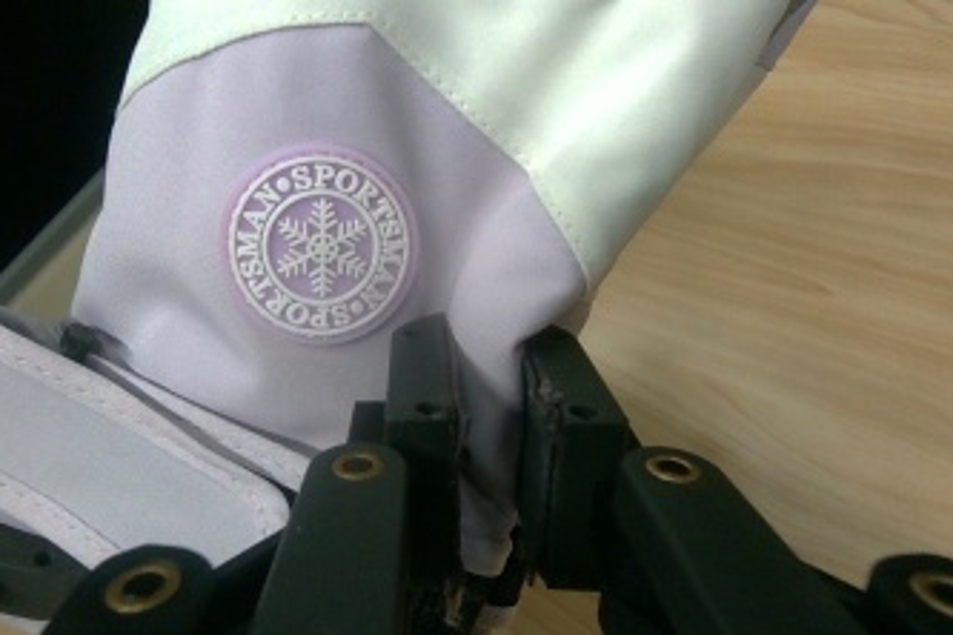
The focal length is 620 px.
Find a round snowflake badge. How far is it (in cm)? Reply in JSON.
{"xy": [321, 247], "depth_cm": 9.1}
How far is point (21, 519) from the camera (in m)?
0.10
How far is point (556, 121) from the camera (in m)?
0.09
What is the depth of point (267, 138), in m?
0.09
